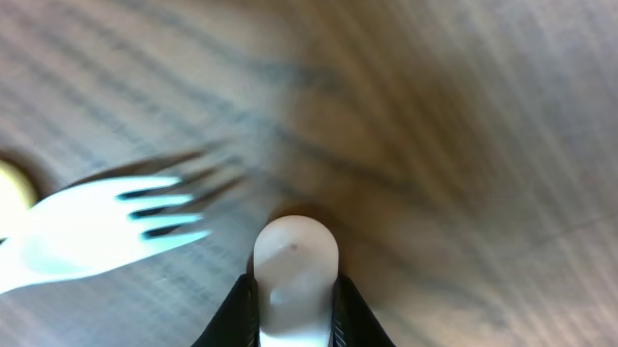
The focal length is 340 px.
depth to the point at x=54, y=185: 9.0 cm
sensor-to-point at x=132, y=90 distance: 8.2 cm
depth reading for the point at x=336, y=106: 8.2 cm
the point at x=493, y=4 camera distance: 7.4 cm
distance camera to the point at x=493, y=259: 9.3 cm
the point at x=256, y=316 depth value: 8.2 cm
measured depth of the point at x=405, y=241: 9.2 cm
